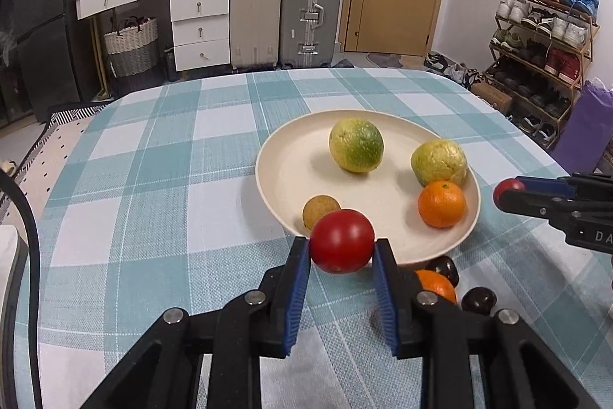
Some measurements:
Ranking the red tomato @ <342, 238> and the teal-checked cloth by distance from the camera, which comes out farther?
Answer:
The teal-checked cloth.
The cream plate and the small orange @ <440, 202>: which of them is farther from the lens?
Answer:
The cream plate.
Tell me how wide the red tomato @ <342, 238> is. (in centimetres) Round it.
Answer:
3 cm.
